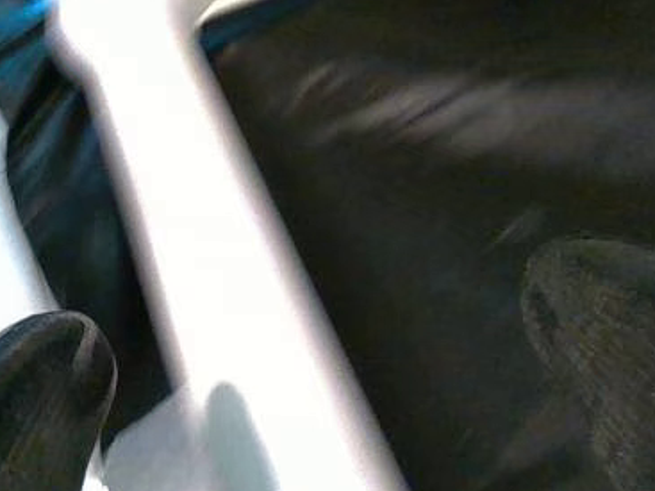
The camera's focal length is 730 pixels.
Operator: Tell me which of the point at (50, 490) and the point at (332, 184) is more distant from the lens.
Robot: point at (332, 184)
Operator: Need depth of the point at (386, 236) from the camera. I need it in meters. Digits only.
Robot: 0.245
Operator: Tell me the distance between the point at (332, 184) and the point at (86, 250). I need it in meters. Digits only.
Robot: 0.091
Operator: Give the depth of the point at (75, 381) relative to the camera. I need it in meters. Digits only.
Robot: 0.089
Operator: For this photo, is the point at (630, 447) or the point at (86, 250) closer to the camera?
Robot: point at (630, 447)
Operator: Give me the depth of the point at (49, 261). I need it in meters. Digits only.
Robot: 0.251
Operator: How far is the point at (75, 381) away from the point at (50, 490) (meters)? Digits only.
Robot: 0.015
